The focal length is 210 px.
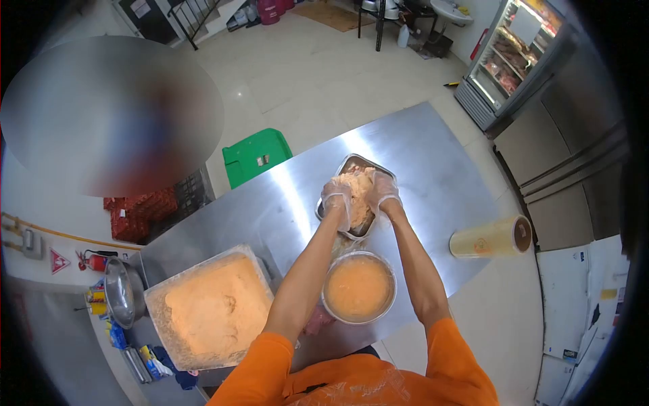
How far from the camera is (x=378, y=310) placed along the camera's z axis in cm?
54.5

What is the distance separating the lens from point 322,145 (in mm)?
761

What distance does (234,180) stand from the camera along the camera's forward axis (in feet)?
3.569

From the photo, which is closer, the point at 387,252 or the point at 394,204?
the point at 394,204

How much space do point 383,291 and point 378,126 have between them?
0.609 metres

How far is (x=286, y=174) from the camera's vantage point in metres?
0.740

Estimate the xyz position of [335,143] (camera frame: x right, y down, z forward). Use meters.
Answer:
(0.067, -0.239, 0.760)

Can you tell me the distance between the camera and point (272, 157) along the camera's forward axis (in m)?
1.090

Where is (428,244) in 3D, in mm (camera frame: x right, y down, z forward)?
(381, 130, 637)

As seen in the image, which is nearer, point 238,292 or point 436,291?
point 436,291

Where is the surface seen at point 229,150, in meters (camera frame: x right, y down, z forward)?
(-0.531, -0.336, 1.134)

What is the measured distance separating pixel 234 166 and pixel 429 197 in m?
0.988

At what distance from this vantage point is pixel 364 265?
0.573 m

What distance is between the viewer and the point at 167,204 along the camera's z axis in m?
1.496

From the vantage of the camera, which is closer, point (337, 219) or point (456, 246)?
point (337, 219)

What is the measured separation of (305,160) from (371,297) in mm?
516

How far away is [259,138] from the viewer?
3.694ft

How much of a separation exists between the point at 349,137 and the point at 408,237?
0.478 meters

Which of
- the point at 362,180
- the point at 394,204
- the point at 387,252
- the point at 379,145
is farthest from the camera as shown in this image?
the point at 379,145

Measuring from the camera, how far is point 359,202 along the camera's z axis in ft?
2.013

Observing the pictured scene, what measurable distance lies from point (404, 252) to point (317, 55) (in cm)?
247.5

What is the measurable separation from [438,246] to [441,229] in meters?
0.058

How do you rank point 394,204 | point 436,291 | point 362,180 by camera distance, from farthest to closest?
point 362,180
point 394,204
point 436,291
